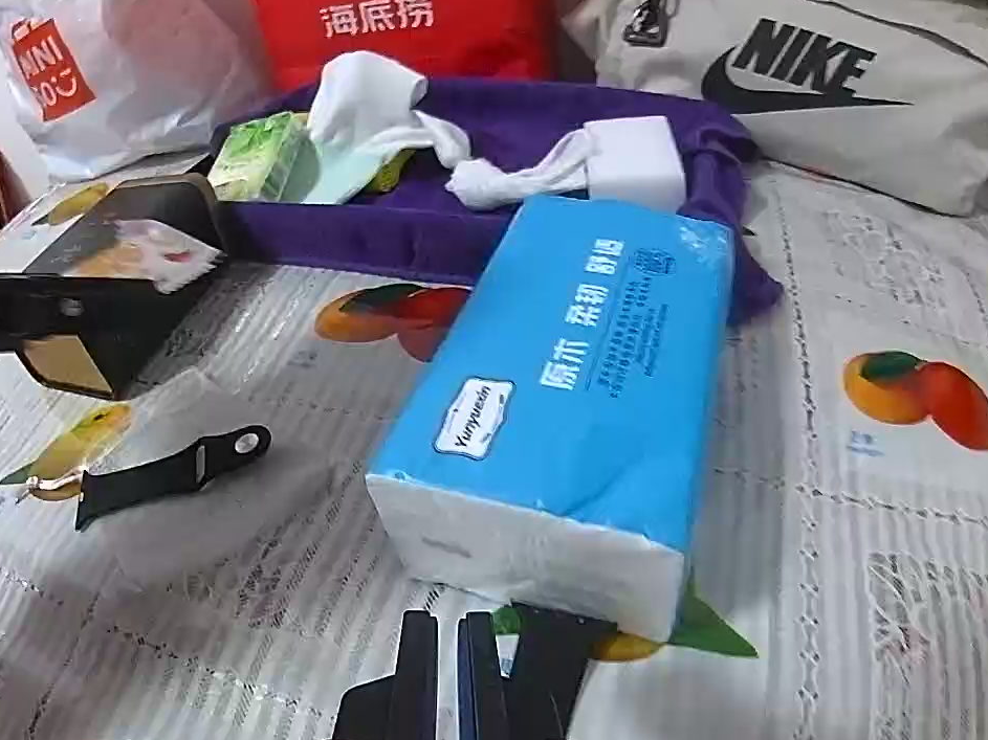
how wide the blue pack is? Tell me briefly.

8.3 cm wide.

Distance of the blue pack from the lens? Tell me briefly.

Looks like 16.3 cm.

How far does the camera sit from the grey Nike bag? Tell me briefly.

Maybe 28.8 cm.

